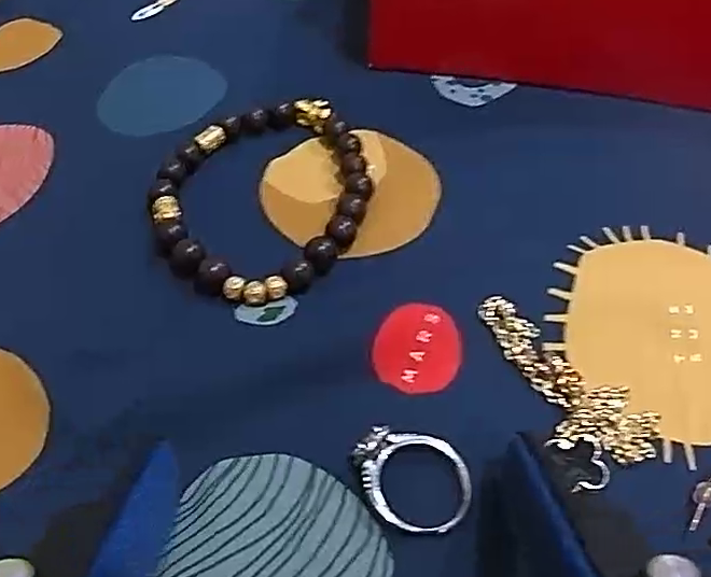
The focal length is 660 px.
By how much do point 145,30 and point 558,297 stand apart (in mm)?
171

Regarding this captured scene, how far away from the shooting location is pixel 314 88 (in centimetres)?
19.8

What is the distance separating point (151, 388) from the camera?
5.19 inches

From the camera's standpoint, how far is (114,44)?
214mm

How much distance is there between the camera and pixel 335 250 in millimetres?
153

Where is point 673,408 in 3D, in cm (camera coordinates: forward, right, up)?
(13.6, 7.2, -2.7)

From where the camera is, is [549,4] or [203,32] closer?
[549,4]

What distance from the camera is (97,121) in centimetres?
18.6

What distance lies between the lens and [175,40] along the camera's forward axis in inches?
8.47

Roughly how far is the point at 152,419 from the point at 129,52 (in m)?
0.14

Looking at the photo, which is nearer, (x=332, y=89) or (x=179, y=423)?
(x=179, y=423)

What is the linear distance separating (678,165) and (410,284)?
0.10m

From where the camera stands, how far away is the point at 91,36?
0.719ft

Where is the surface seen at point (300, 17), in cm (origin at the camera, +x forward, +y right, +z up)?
(22.6, -2.0, 9.8)

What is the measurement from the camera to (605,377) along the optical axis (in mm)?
140

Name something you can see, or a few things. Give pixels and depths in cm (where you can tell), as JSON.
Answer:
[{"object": "red tray", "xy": [605, 45], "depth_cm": 18.7}, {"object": "dark bead bracelet", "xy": [266, 217]}, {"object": "silver ring", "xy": [414, 478]}]

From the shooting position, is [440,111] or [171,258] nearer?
[171,258]

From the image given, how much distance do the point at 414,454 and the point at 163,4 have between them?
0.647ft
